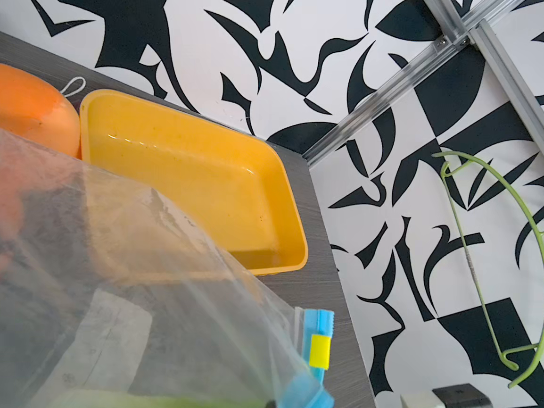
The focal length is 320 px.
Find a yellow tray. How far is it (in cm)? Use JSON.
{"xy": [207, 165], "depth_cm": 56.8}
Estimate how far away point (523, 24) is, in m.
0.563
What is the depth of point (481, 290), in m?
0.590
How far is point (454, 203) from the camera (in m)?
0.631
